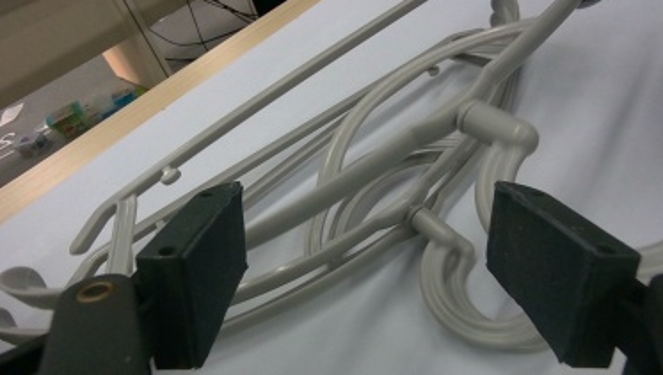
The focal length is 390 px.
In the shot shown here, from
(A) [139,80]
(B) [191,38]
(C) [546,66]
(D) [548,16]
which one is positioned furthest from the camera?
(B) [191,38]

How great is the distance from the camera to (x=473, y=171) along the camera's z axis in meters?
0.25

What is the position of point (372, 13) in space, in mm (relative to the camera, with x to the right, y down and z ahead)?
(47, -199, 434)

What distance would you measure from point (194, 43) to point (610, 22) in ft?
6.46

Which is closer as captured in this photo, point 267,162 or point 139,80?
point 267,162

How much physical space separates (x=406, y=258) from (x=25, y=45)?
1.54 m

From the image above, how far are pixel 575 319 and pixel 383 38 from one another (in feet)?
1.20

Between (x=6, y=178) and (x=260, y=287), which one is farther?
(x=6, y=178)

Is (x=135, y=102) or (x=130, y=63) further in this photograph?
(x=130, y=63)

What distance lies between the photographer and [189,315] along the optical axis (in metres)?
0.07

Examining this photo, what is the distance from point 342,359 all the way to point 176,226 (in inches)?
5.46

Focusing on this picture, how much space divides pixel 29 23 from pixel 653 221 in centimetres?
162.7

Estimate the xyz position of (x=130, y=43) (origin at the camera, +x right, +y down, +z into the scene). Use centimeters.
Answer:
(-81.2, -58.3, 155.3)

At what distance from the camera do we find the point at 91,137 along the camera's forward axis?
419mm

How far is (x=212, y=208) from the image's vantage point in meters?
0.09

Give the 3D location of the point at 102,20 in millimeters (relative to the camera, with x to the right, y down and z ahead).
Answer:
(-822, -600, 1376)

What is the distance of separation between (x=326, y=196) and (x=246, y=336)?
9.9cm

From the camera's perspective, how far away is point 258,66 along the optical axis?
0.40m

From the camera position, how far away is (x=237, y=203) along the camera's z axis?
0.316 feet

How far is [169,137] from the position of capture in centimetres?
35.0

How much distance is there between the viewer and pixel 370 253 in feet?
0.72

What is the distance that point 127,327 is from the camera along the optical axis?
0.187 feet

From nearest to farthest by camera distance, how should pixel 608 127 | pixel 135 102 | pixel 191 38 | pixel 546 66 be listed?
pixel 608 127 → pixel 546 66 → pixel 135 102 → pixel 191 38
